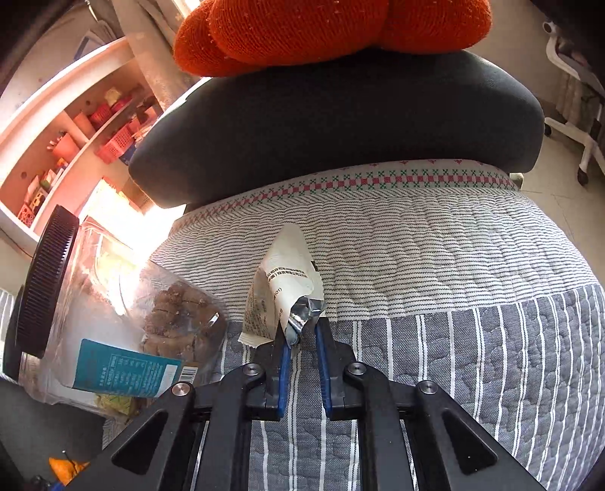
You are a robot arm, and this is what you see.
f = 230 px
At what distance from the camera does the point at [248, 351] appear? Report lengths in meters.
Its depth is about 0.165 meters.
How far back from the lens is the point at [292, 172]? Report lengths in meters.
That's 0.226 meters.
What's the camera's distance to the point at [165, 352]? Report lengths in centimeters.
It's about 11.6 centimeters away.
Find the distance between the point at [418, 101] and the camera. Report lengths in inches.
I'd estimate 5.8 inches.
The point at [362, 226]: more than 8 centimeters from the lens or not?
yes
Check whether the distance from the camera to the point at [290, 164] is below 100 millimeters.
no
